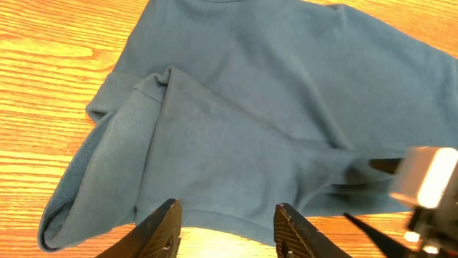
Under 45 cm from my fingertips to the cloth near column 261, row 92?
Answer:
yes
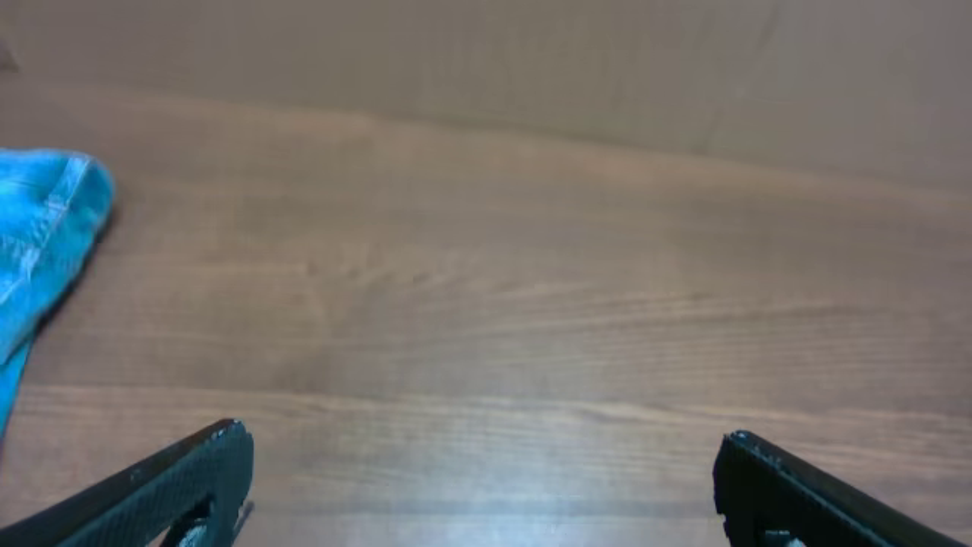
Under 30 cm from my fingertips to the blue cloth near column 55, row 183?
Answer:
no
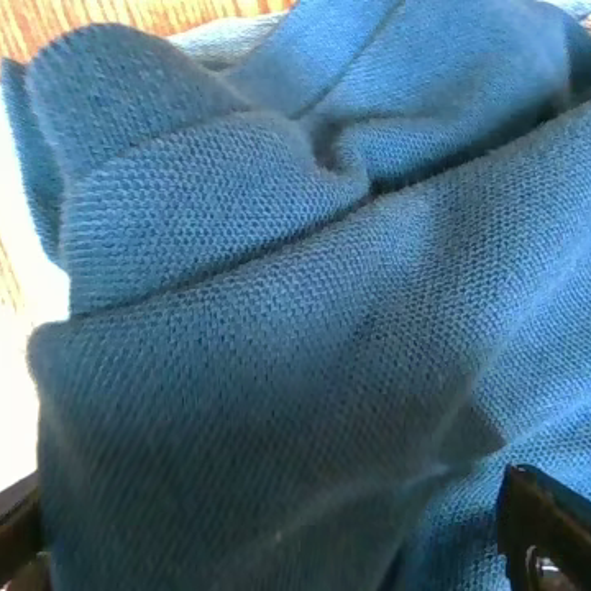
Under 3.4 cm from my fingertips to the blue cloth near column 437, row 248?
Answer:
no
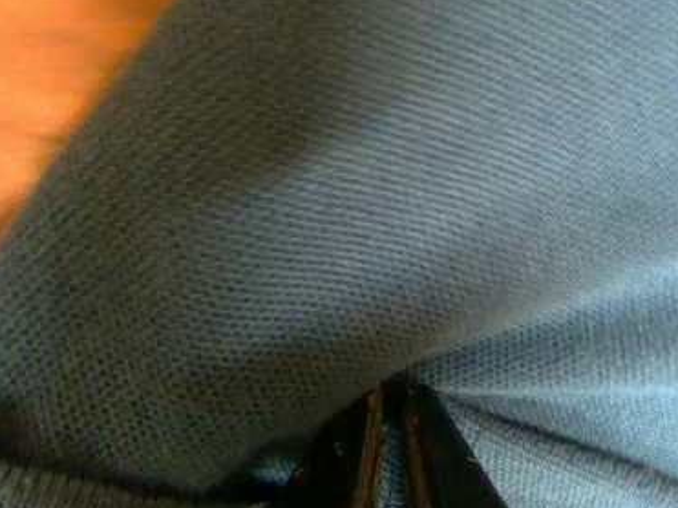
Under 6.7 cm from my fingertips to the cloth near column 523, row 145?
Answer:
yes
